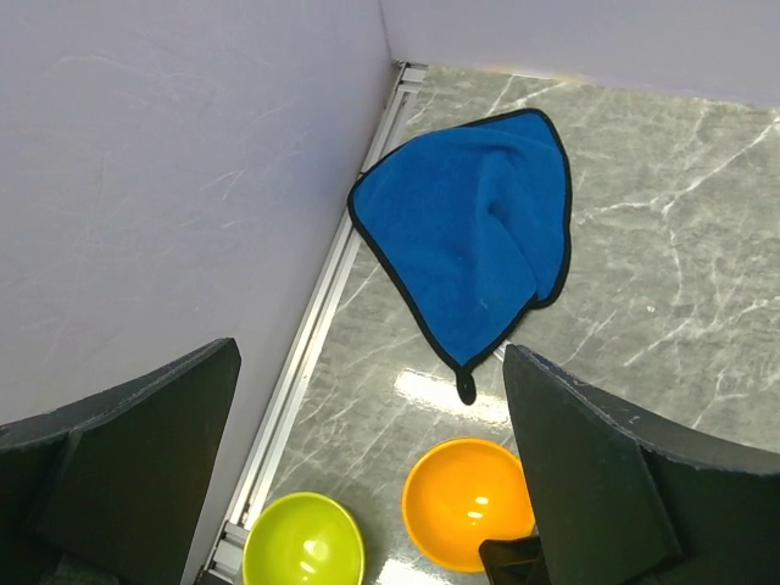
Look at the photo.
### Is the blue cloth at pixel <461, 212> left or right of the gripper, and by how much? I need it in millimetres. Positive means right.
86

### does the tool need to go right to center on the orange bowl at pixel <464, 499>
yep

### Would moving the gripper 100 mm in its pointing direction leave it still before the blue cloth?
yep

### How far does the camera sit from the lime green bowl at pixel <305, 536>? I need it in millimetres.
453

